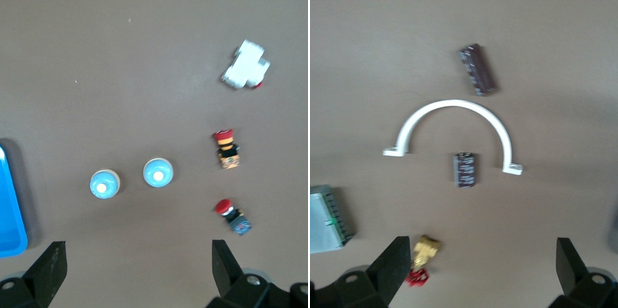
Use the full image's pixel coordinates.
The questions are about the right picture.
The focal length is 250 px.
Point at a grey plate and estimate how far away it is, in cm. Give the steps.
Location: (314, 219)
Edges: (313, 186), (324, 252)
Size in the image = √((324 − 313)² + (252 − 186)²) = 67 px
Real size ≈ 10.4 cm
Depth = focal length × real size ÷ size in the image = 250 × 10.4 ÷ 67 = 38.8 cm
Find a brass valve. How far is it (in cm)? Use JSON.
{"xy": [423, 256], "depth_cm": 40.5}
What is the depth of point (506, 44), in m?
0.333
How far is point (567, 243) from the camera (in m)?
0.139
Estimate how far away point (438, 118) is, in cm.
36.2
